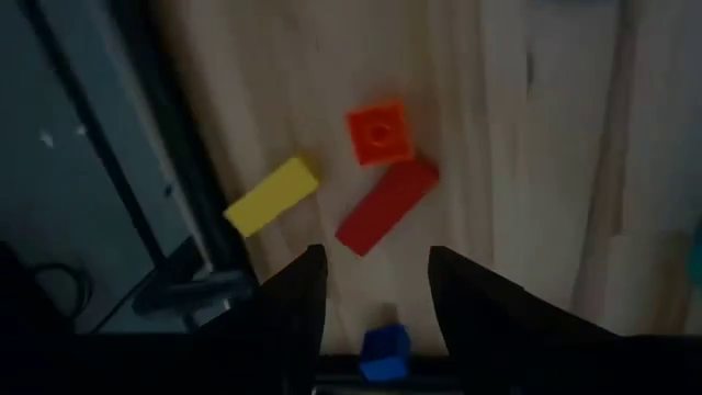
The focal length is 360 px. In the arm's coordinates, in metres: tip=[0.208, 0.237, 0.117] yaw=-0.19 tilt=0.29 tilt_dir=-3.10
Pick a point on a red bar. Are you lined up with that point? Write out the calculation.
Red bar: at (386, 205)
Spot straight below the gripper: (422, 164)
Offset right in the image ~ -0.019 m
Offset up in the image ~ -0.028 m
Image right, in the arm's axes = (cos(yaw), sin(yaw)) = (cos(-0.19), sin(-0.19)) = (0.982, -0.189)
Image up, in the arm's axes = (-sin(yaw), cos(yaw)) = (0.189, 0.982)
Move = offset right * image right + offset up * image up = -0.019 * (0.982, -0.189) + (-0.028) * (0.189, 0.982) = (-0.024, -0.024) m
Goal = tip + move = (0.208, 0.237) + (-0.024, -0.024) = (0.184, 0.213) m
Distance to move = sqrt((-0.024)**2 + (-0.024)**2) = 0.034 m
Lined up (within 0.02 m)? 0.034 >= 0.02, so no
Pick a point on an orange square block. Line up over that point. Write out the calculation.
Orange square block: at (380, 131)
Spot straight below the gripper: (422, 164)
Offset right in the image ~ -0.022 m
Offset up in the image ~ 0.019 m
Image right, in the arm's axes = (cos(yaw), sin(yaw)) = (cos(-0.19), sin(-0.19)) = (0.982, -0.189)
Image up, in the arm's axes = (-sin(yaw), cos(yaw)) = (0.189, 0.982)
Move = offset right * image right + offset up * image up = -0.022 * (0.982, -0.189) + 0.019 * (0.189, 0.982) = (-0.018, 0.023) m
Goal = tip + move = (0.208, 0.237) + (-0.018, 0.023) = (0.190, 0.260) m
Distance to move = sqrt((-0.018)**2 + 0.023**2) = 0.029 m
Lined up already (within 0.02 m)? 0.029 >= 0.02, so no
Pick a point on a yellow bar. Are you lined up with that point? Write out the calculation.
Yellow bar: at (272, 196)
Spot straight below the gripper: (422, 164)
Offset right in the image ~ -0.092 m
Offset up in the image ~ -0.029 m
Image right, in the arm's axes = (cos(yaw), sin(yaw)) = (cos(-0.19), sin(-0.19)) = (0.982, -0.189)
Image up, in the arm's axes = (-sin(yaw), cos(yaw)) = (0.189, 0.982)
Move = offset right * image right + offset up * image up = -0.092 * (0.982, -0.189) + (-0.029) * (0.189, 0.982) = (-0.096, -0.011) m
Goal = tip + move = (0.208, 0.237) + (-0.096, -0.011) = (0.112, 0.226) m
Distance to move = sqrt((-0.096)**2 + (-0.011)**2) = 0.097 m
Lined up (within 0.02 m)? 0.097 >= 0.02, so no
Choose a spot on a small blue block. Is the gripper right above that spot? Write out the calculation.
Small blue block: at (383, 350)
Spot straight below the gripper: (422, 164)
Offset right in the image ~ -0.017 m
Offset up in the image ~ -0.145 m
Image right, in the arm's axes = (cos(yaw), sin(yaw)) = (cos(-0.19), sin(-0.19)) = (0.982, -0.189)
Image up, in the arm's axes = (-sin(yaw), cos(yaw)) = (0.189, 0.982)
Move = offset right * image right + offset up * image up = -0.017 * (0.982, -0.189) + (-0.145) * (0.189, 0.982) = (-0.044, -0.139) m
Goal = tip + move = (0.208, 0.237) + (-0.044, -0.139) = (0.164, 0.098) m
Distance to move = sqrt((-0.044)**2 + (-0.139)**2) = 0.146 m
Lined up (within 0.02 m)? 0.146 >= 0.02, so no
